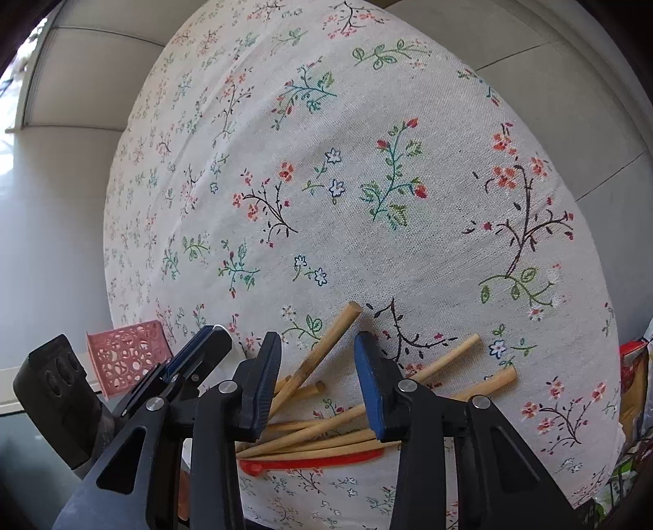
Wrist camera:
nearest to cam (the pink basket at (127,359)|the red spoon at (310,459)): The red spoon.
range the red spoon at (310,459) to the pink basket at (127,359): 218 mm.
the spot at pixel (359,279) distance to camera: 123 mm.
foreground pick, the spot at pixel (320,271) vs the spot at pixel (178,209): The spot at pixel (320,271).
